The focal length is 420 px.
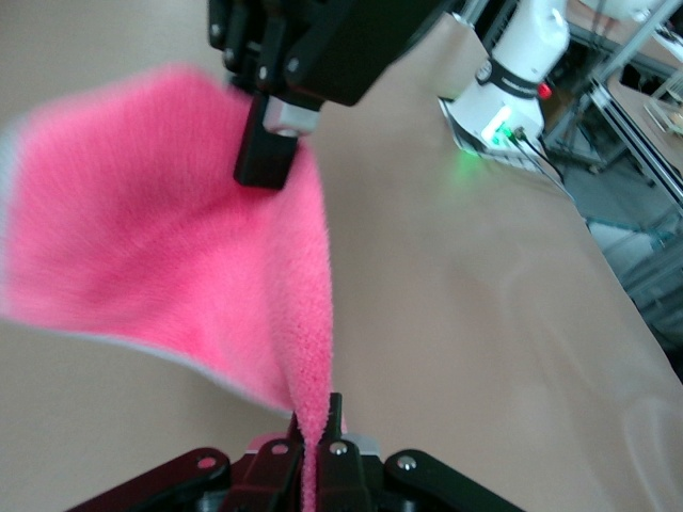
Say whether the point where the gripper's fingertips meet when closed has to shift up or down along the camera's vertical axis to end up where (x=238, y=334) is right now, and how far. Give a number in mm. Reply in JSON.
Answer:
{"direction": "up", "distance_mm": 27}

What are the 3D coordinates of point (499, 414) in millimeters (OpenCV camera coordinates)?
(189, 187, 500)

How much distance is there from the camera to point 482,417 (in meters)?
0.488

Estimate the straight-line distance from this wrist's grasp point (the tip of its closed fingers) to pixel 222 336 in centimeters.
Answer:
6.6

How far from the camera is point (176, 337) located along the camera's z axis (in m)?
0.207

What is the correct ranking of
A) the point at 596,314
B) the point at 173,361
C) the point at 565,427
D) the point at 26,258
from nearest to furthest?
the point at 26,258, the point at 173,361, the point at 565,427, the point at 596,314

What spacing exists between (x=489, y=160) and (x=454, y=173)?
0.116m

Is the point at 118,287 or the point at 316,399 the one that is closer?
the point at 316,399

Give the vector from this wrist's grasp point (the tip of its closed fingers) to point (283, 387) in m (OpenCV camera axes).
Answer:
(-0.015, -0.010, 0.005)

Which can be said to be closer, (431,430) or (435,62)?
(431,430)

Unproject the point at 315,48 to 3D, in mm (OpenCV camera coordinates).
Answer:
(-12, -88, 170)

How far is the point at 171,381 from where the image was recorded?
383 millimetres

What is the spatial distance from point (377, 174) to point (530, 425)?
16.86 inches

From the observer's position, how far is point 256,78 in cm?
19.5

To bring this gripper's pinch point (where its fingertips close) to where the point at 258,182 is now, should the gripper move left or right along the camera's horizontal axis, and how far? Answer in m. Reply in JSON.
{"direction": "left", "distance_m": 0.034}

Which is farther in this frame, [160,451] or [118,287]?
[160,451]

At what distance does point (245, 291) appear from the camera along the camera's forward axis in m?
0.208

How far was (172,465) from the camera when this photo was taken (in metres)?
0.107

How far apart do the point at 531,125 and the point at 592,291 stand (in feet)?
1.142

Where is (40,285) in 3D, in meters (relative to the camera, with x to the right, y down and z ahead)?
(-0.147, 0.012, 0.198)

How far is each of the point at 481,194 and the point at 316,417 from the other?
2.290 ft

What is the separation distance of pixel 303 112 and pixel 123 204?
0.334 ft

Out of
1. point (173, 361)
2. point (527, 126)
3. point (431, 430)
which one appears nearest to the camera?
point (173, 361)

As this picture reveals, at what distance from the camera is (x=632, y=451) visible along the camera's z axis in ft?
1.762

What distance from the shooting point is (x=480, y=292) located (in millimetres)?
615

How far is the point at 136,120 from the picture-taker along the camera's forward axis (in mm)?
198
